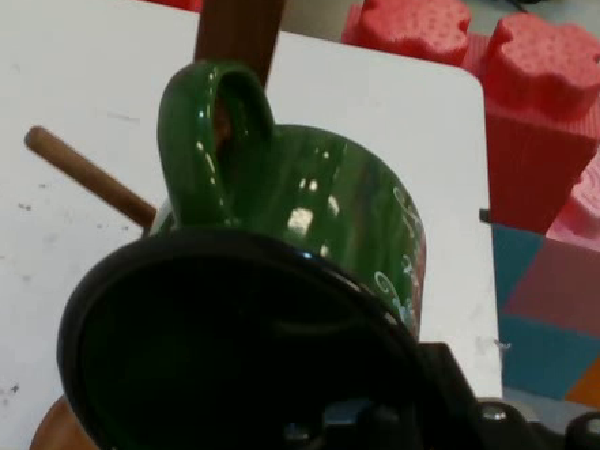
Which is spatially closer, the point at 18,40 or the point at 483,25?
the point at 18,40

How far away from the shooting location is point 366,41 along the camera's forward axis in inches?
36.01

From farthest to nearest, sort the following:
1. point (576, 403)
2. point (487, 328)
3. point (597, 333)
point (576, 403) > point (597, 333) > point (487, 328)

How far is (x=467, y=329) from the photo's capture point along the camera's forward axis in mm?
573

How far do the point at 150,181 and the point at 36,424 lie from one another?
216 mm

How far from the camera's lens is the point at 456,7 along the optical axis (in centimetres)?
94.7

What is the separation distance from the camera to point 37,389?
0.48m

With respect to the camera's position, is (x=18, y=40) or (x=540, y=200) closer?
(x=18, y=40)

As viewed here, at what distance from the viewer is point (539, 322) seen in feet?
3.74

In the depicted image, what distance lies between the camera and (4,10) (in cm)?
73.0

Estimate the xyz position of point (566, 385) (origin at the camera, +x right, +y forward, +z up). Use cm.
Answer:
(39.5, 124.6, -24.0)

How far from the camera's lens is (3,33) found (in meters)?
0.71

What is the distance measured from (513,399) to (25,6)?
36.04 inches

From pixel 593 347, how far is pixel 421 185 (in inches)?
24.08

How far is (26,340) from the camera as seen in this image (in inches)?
19.81

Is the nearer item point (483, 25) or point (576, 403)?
point (576, 403)

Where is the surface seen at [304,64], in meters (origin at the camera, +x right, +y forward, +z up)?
(0.003, 0.753, 0.146)

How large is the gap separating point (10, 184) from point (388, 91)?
0.34 meters

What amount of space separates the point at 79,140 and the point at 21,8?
18.0 cm

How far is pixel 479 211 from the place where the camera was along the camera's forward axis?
0.66 m

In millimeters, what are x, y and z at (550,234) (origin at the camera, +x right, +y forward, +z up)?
(304, 1023, -12)

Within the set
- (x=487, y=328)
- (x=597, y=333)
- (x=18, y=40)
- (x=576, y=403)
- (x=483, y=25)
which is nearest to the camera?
(x=487, y=328)

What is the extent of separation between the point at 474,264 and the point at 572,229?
0.46m
